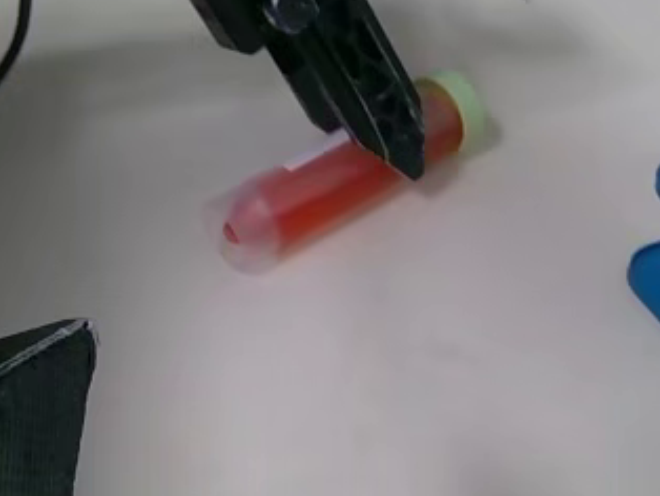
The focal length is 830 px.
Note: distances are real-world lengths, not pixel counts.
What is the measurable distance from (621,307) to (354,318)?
9.0 centimetres

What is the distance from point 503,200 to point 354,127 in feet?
0.22

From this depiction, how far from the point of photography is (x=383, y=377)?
0.845ft

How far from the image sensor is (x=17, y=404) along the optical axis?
0.08 meters

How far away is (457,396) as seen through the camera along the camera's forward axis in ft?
0.82

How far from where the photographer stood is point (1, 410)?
0.07 meters

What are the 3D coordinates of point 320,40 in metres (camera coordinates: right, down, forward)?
(-0.004, -0.071, 0.286)

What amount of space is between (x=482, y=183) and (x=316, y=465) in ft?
0.47

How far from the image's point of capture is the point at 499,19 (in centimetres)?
42.5

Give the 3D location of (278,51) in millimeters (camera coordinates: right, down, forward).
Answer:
(-19, -71, 302)

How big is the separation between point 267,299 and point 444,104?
0.361ft

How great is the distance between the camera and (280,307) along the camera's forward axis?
284mm

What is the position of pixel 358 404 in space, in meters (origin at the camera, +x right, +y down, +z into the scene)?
(0.008, 0.047, 0.249)

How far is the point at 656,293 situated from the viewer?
27.9 centimetres

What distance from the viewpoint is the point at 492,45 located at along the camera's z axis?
1.334 feet

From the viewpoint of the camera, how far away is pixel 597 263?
29.4 centimetres
